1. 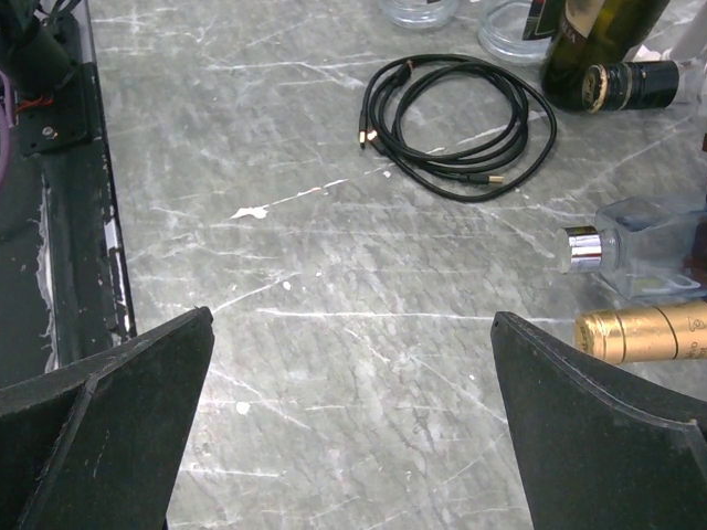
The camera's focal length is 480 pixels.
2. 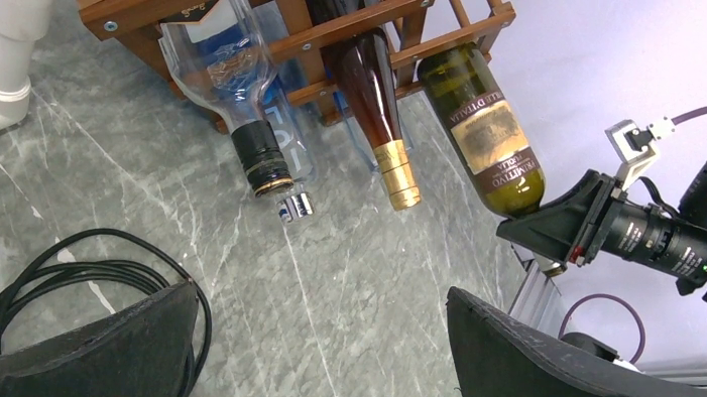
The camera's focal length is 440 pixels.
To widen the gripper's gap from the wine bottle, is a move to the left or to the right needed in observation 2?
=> left
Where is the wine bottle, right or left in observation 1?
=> right
